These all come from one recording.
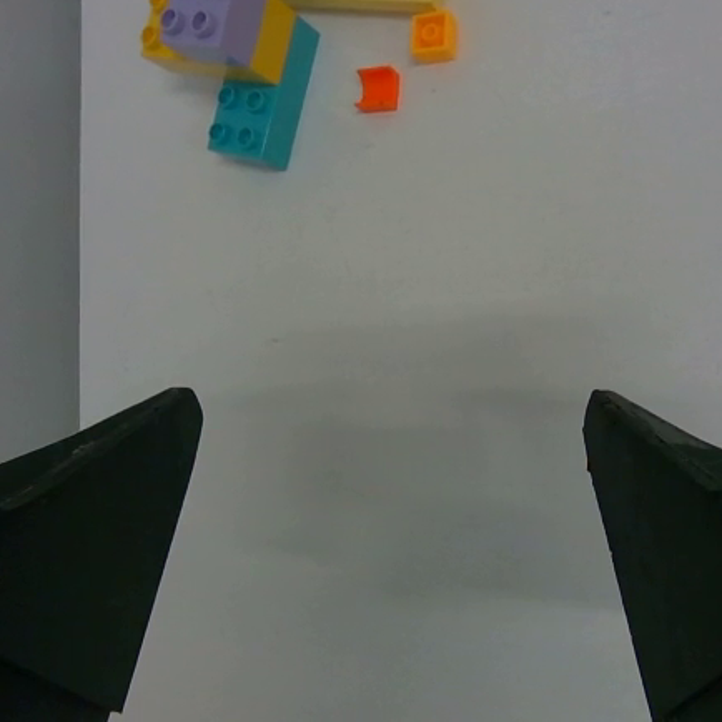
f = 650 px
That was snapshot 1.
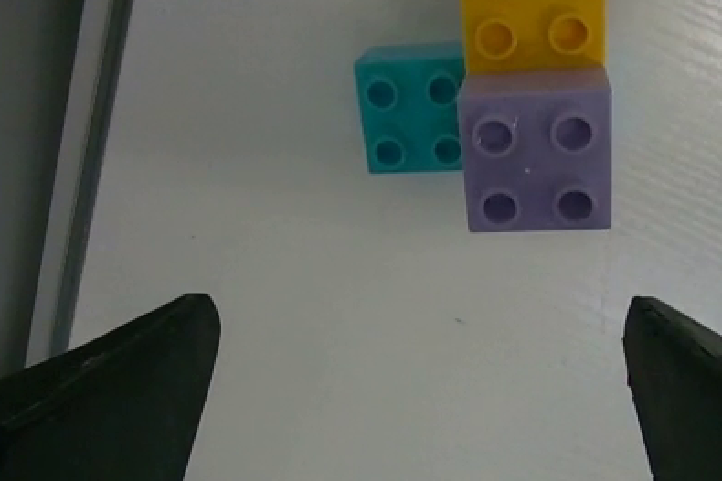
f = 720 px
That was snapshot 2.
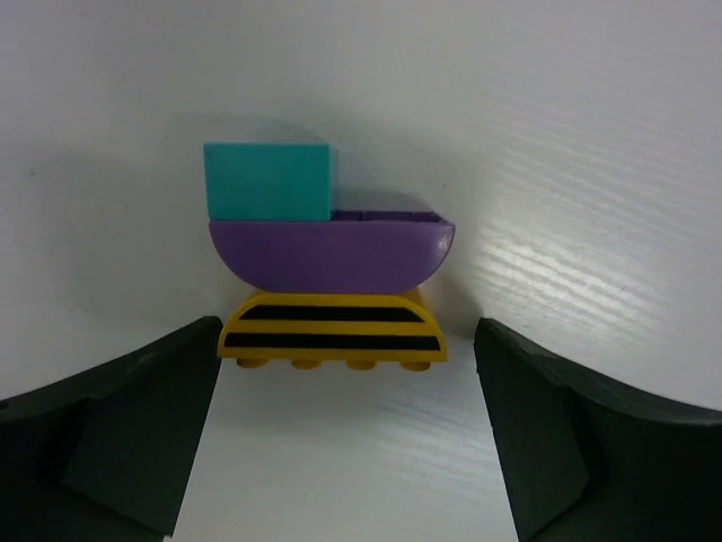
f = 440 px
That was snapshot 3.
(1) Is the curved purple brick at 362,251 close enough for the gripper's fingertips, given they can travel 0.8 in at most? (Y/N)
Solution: N
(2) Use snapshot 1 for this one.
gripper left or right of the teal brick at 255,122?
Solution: right
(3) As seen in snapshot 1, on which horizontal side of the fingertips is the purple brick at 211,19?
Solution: left
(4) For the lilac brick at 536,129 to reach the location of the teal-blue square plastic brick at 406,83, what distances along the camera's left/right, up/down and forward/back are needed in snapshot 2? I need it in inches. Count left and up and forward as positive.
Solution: 1.2, 0.7, 1.3
